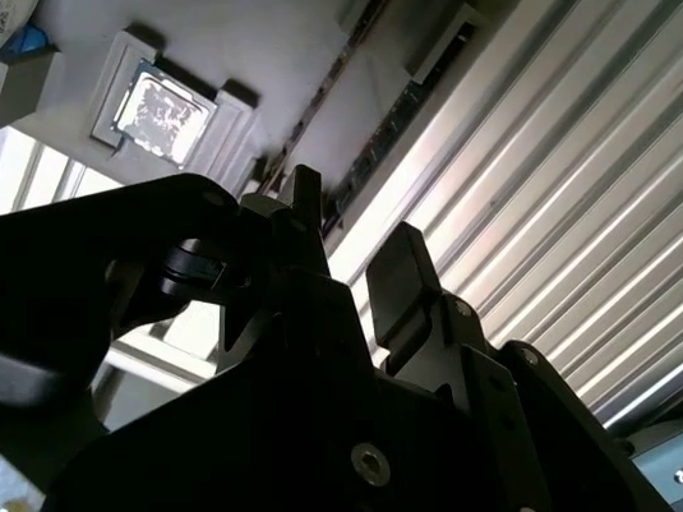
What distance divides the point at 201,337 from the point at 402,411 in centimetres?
25.2

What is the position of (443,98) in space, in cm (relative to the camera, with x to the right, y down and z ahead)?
(4.9, -7.5, 23.9)

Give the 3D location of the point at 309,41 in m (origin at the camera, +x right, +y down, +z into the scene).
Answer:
(-0.014, -0.095, 0.218)

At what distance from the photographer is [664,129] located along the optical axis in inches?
9.81

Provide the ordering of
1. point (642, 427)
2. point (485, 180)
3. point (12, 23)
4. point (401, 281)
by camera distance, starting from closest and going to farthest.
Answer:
1. point (401, 281)
2. point (12, 23)
3. point (485, 180)
4. point (642, 427)

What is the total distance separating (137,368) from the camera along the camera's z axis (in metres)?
0.325

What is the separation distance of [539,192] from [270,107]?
14.6cm

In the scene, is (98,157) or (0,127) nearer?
(0,127)

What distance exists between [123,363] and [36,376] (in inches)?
11.21

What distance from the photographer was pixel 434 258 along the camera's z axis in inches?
11.29

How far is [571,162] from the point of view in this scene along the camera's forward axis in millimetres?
258

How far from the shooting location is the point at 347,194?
10.03 inches

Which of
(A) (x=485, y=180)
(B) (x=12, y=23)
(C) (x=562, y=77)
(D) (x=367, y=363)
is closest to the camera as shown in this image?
(D) (x=367, y=363)

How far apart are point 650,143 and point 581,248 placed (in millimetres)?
65

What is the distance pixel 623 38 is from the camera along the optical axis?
227 millimetres

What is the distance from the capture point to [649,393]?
34.5 cm

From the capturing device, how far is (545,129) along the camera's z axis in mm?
249

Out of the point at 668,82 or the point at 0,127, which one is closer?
the point at 0,127

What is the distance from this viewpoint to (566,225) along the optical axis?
277 millimetres

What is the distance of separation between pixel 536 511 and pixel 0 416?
0.070 metres

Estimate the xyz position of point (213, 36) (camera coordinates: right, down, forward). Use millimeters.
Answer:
(-56, -97, 216)

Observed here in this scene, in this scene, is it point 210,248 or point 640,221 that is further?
point 640,221

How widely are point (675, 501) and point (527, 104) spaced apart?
278 millimetres
